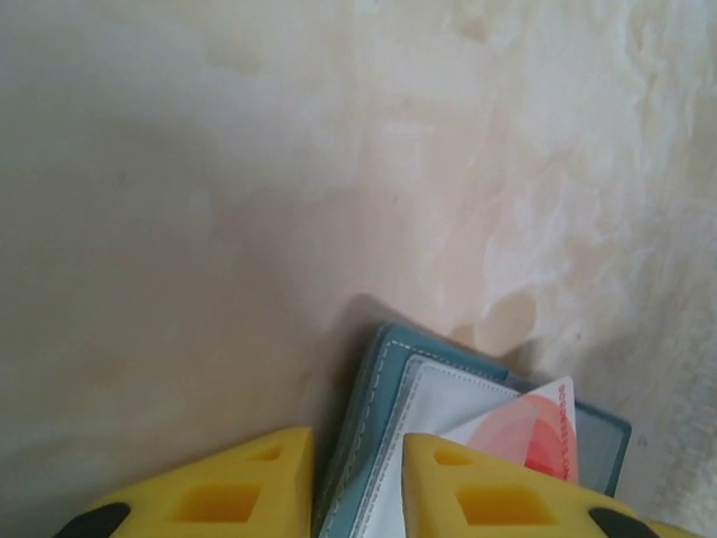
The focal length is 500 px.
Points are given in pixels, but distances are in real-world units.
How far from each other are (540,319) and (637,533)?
0.307 feet

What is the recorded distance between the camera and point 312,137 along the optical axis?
0.083 metres

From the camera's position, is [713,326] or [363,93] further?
[713,326]

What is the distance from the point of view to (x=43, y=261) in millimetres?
60

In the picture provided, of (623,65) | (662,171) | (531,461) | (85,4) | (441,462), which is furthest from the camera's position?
(662,171)

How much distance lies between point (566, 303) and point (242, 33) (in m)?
0.127

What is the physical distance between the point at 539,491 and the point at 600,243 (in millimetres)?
119

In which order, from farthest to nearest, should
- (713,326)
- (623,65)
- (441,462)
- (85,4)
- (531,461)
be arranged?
(713,326)
(623,65)
(531,461)
(441,462)
(85,4)

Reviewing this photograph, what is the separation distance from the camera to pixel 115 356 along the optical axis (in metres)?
0.068

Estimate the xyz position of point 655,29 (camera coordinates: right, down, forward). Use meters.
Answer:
(0.099, -0.080, 0.166)

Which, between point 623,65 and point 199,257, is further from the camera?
point 623,65

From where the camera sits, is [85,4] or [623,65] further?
[623,65]

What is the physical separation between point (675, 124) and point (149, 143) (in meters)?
0.202

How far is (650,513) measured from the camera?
0.278m

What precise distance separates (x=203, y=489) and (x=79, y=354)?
0.084 ft

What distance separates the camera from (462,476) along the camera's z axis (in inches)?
2.85

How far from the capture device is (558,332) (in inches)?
6.23

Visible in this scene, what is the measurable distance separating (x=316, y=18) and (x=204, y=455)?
2.86 inches

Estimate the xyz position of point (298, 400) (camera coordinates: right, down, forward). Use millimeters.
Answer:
(-11, 24, 91)

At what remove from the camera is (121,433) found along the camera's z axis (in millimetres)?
70

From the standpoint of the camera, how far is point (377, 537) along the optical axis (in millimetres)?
99

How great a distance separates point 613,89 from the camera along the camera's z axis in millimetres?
154

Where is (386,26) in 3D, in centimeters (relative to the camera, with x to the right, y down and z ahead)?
(0.5, -4.4, 8.9)
